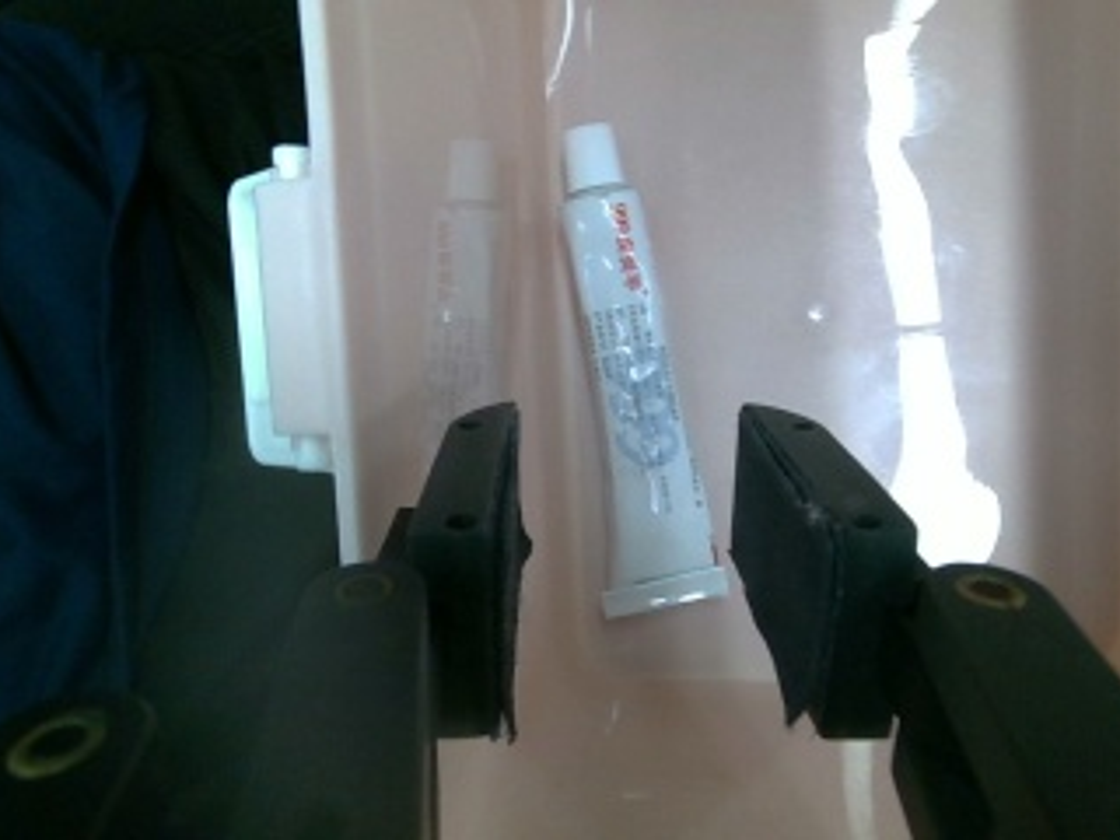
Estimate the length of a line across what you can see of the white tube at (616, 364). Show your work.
Real size ≈ 12.6 cm
Endpoints: (569, 133), (666, 602)
Apparent size = √((666 − 569)² + (602 − 133)²) = 479 px
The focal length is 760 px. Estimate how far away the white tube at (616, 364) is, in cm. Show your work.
Depth = focal length × real size ÷ apparent size = 760 × 12.6 ÷ 479 = 20.0 cm
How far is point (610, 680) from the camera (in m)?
0.226
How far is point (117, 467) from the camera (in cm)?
28.2
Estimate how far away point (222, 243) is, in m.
0.303
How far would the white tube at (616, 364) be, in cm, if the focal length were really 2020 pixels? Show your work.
Depth = focal length × real size ÷ apparent size = 2020 × 12.6 ÷ 479 = 53.1 cm
